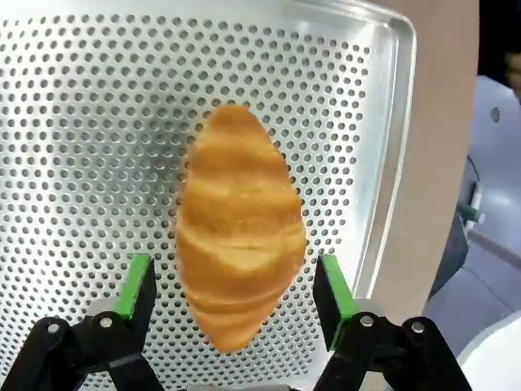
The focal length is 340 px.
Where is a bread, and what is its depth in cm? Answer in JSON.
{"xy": [240, 230], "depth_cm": 15.0}
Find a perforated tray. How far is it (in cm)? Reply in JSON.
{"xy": [79, 78], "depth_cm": 16.1}
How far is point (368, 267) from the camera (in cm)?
22.4
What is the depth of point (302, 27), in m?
0.178
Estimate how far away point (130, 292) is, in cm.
11.0
